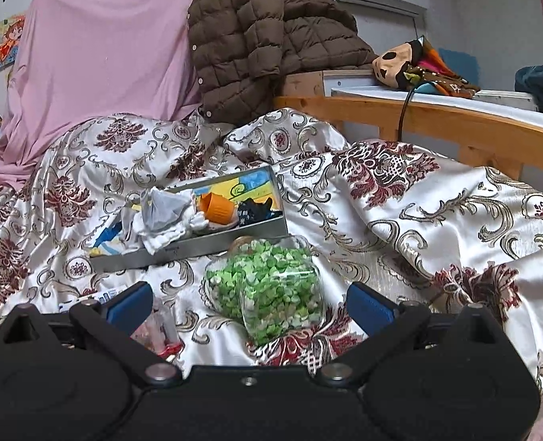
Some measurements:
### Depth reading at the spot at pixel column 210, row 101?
About 40.7 inches

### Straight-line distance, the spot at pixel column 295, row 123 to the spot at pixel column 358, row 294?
About 28.7 inches

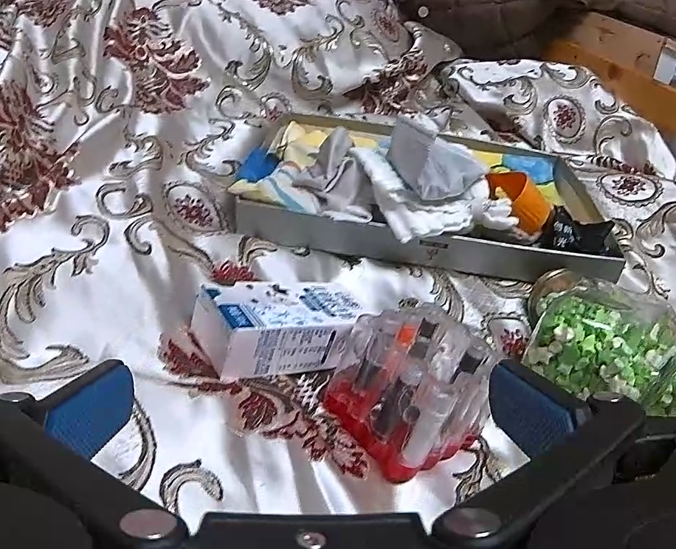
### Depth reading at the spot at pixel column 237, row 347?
About 12.4 inches

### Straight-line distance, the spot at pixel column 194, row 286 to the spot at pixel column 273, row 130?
About 12.0 inches

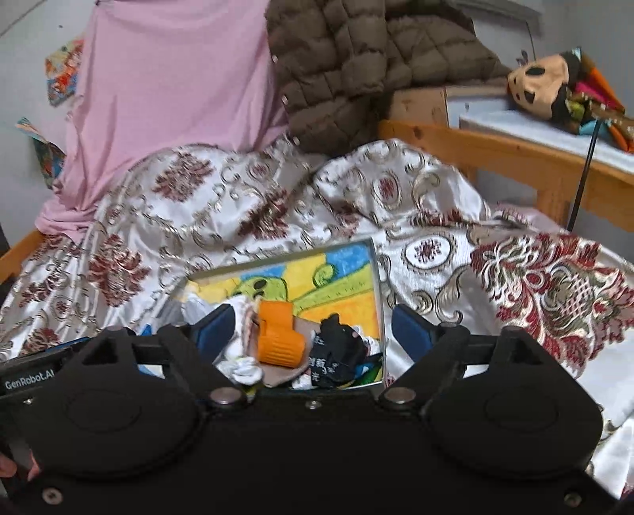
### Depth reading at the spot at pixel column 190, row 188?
About 21.1 inches

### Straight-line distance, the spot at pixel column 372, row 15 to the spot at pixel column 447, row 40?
About 7.8 inches

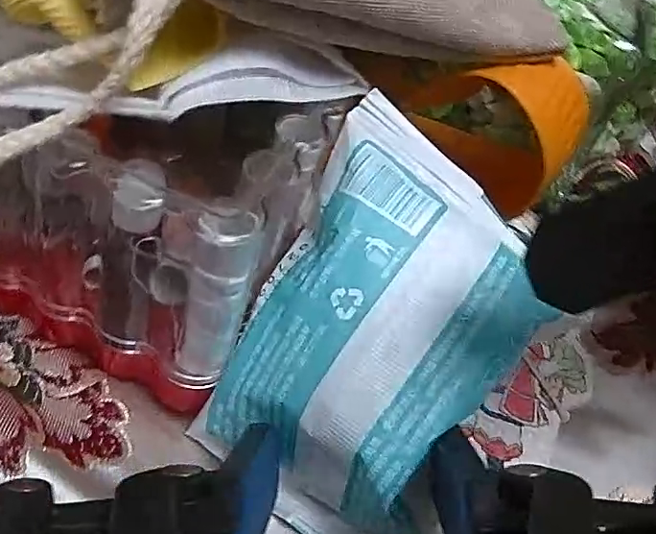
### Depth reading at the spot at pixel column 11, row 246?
About 6.9 inches

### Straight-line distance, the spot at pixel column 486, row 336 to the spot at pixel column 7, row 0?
About 4.9 inches

